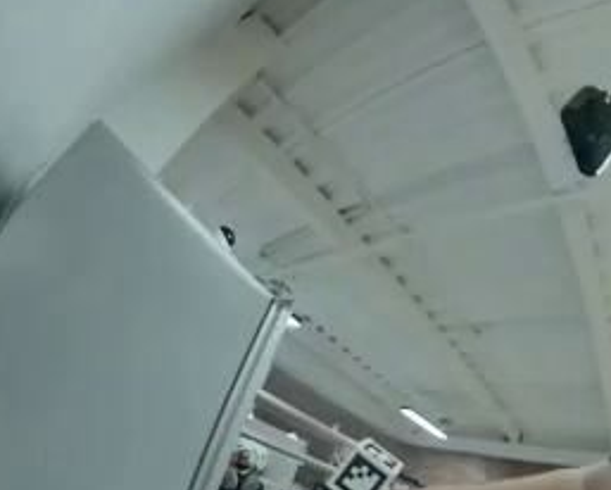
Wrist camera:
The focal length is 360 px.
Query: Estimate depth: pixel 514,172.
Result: 1.84 m
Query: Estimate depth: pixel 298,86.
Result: 2.08 m
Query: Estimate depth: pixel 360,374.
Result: 4.23 m
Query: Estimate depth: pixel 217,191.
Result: 3.02 m
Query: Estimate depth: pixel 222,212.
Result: 3.22 m
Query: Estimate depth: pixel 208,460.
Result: 0.61 m
